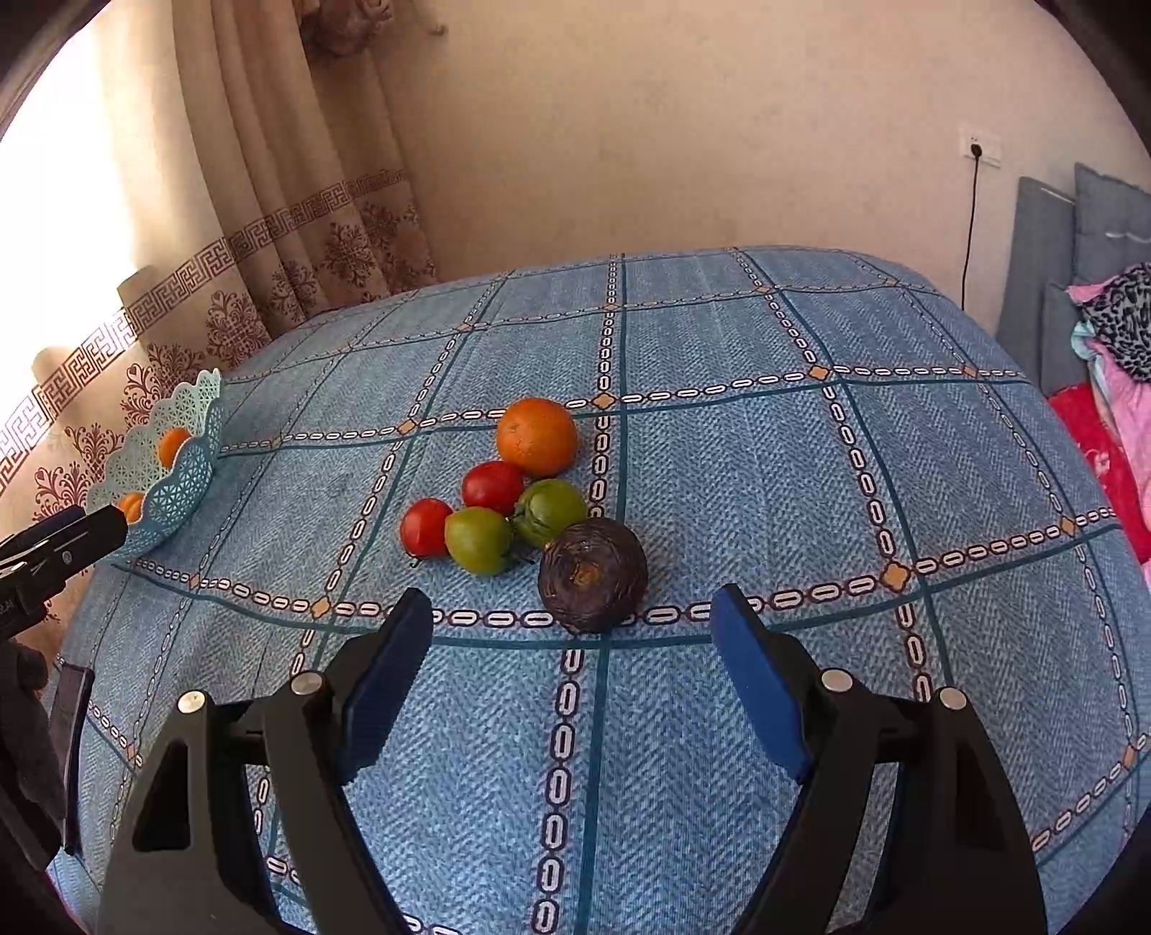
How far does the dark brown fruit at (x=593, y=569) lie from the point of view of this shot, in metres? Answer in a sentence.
The distance from the camera to the dark brown fruit at (x=593, y=569) is 0.151 m.
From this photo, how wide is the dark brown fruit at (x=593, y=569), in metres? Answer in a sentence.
The span of the dark brown fruit at (x=593, y=569) from edge to edge is 0.040 m.
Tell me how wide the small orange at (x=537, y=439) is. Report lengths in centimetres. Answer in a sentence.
The real width of the small orange at (x=537, y=439) is roughly 3.9 cm.
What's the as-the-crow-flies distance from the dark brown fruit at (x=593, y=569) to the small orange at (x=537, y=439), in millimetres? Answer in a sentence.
distance from the dark brown fruit at (x=593, y=569) to the small orange at (x=537, y=439) is roughly 72 mm
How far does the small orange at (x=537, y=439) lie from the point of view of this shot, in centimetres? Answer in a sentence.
The range from the camera to the small orange at (x=537, y=439) is 19.9 cm.
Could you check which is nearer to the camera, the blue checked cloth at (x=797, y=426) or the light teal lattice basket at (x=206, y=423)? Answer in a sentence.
Measured from the camera, the closer of the blue checked cloth at (x=797, y=426) and the light teal lattice basket at (x=206, y=423) is the blue checked cloth.
